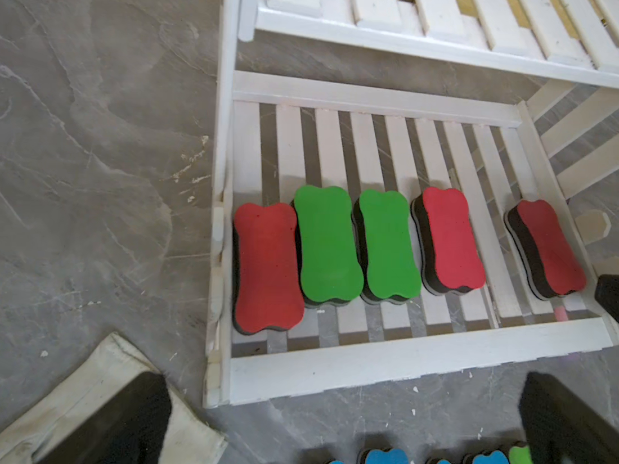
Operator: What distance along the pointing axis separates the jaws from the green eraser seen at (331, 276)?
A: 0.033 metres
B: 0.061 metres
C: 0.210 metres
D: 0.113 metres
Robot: D
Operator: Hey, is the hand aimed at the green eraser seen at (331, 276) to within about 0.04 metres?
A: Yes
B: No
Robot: B
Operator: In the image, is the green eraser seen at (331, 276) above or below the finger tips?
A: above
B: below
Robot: A
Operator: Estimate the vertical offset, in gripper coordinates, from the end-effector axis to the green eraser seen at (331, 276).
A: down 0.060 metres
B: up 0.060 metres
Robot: A
